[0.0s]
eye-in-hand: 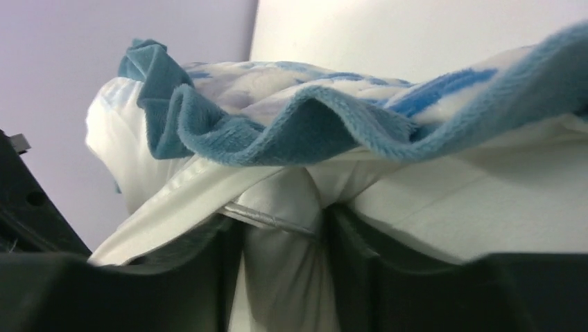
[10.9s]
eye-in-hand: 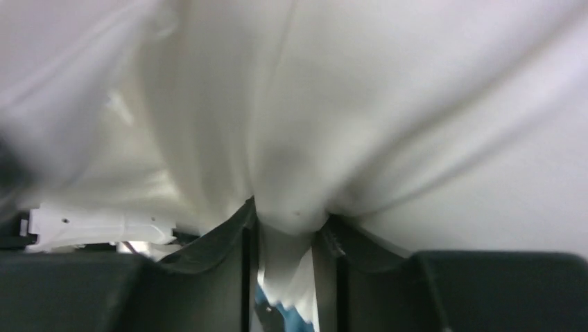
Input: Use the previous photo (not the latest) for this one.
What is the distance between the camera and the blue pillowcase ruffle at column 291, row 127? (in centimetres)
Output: I'd estimate 8.3 centimetres.
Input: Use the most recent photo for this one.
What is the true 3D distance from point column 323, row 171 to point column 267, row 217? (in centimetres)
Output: Straight line: 3.2 centimetres.
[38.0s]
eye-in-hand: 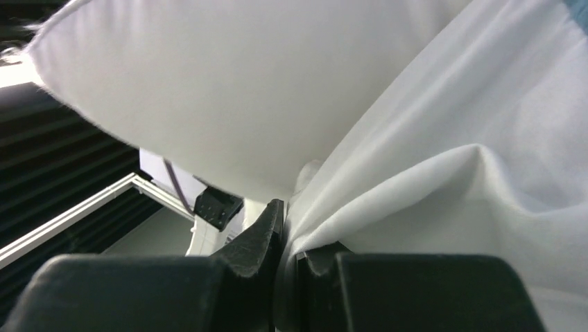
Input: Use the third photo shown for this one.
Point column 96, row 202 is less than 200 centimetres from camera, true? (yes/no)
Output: Yes.
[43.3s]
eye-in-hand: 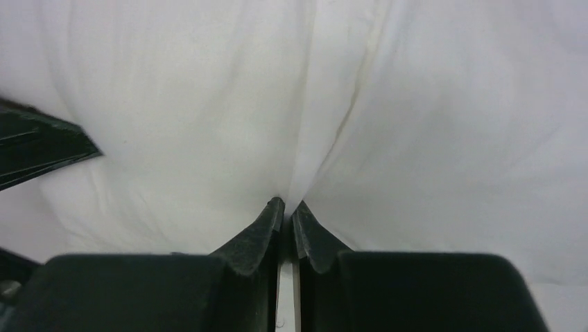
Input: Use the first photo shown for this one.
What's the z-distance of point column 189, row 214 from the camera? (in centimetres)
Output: I'd estimate 10.9 centimetres.
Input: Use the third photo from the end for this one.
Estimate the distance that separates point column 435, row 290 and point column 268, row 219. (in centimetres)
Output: My estimate is 9.7 centimetres.
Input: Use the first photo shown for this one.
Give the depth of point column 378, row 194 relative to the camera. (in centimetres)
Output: Estimated at 11.2 centimetres.
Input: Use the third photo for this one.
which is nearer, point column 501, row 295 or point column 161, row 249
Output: I'd say point column 501, row 295.
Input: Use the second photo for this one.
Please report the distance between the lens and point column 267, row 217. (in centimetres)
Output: It's about 12.6 centimetres away.
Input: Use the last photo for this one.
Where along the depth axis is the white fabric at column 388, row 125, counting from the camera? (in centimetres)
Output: The white fabric at column 388, row 125 sits about 13.8 centimetres away.
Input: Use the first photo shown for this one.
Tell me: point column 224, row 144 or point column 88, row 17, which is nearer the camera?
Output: Point column 224, row 144.
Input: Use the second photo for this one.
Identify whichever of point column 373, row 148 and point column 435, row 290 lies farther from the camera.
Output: Point column 373, row 148 lies farther out.
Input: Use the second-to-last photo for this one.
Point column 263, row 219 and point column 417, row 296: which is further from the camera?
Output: It's point column 263, row 219.
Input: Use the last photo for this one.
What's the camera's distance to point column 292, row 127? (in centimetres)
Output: 14.6 centimetres.
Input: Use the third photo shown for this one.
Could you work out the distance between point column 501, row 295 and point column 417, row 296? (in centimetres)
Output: Straight line: 0.9 centimetres.
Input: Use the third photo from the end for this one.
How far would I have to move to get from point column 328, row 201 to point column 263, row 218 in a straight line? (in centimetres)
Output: About 3.0 centimetres apart.
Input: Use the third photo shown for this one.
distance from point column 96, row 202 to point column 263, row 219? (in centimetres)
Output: It comes to 106.0 centimetres.
